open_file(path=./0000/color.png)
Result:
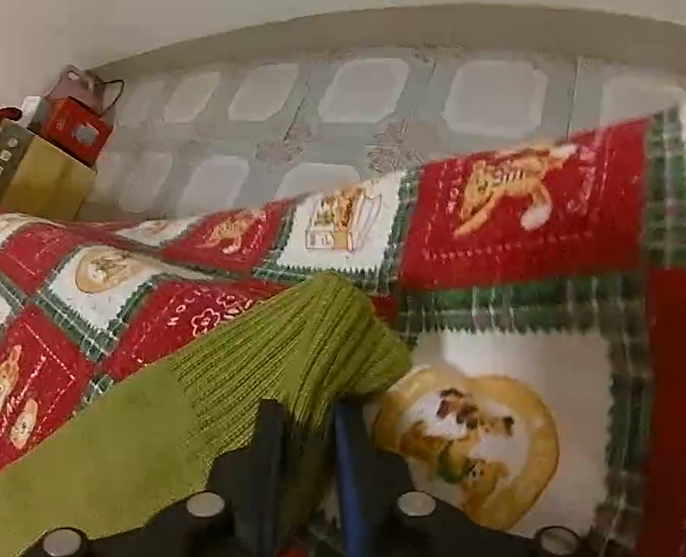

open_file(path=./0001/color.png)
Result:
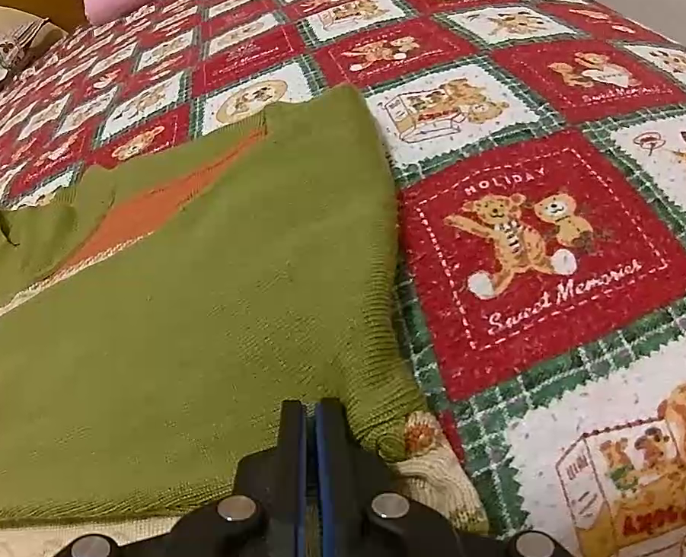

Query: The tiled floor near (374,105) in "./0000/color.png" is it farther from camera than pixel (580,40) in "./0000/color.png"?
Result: yes
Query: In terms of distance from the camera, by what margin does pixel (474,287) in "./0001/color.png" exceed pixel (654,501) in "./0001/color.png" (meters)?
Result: 0.057 metres
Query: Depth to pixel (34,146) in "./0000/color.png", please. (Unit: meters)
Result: 1.120 metres
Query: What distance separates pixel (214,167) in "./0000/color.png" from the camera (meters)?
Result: 1.074 metres
